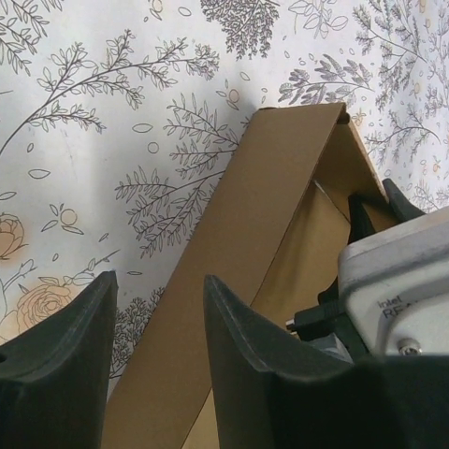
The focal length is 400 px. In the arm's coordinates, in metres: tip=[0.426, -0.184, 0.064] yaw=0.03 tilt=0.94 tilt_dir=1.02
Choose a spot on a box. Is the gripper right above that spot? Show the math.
Box: pixel (268, 240)
Where the gripper would land: (95, 256)
Offset right in the picture ≈ 0.059 m
Offset up in the picture ≈ 0.009 m
Picture right, in the arm's axes = (cos(yaw), sin(yaw)) = (cos(0.03), sin(0.03)) = (1.000, 0.030)
Picture up, in the arm's axes = (-sin(yaw), cos(yaw)) = (-0.030, 1.000)
Move = offset right * picture right + offset up * picture up = 0.059 * (1.000, 0.030) + 0.009 * (-0.030, 1.000) = (0.059, 0.011) m
New position = tip + move = (0.426, -0.184) + (0.059, 0.011) = (0.485, -0.173) m
Distance to move = sqrt(0.059^2 + 0.011^2) = 0.060 m
Lined up (within 0.02 m)? 0.060 >= 0.02, so no
